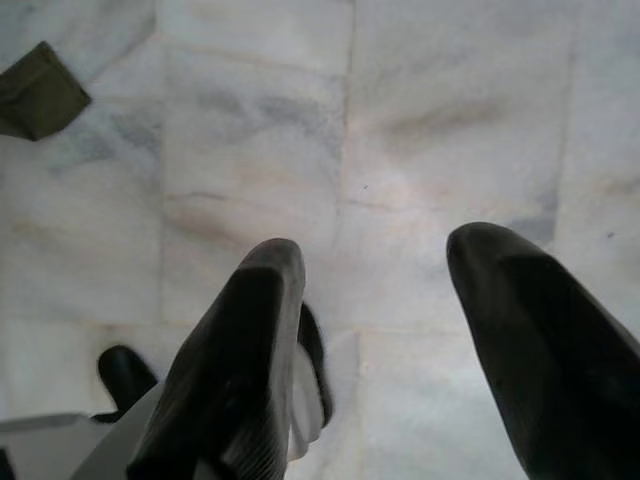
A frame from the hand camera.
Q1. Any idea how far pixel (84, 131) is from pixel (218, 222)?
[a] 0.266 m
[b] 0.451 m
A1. a

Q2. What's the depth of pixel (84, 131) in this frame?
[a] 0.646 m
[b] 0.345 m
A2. a

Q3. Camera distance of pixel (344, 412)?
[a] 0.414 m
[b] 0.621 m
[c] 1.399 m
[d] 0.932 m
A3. b

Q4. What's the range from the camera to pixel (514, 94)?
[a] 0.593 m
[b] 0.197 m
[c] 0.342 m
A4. a

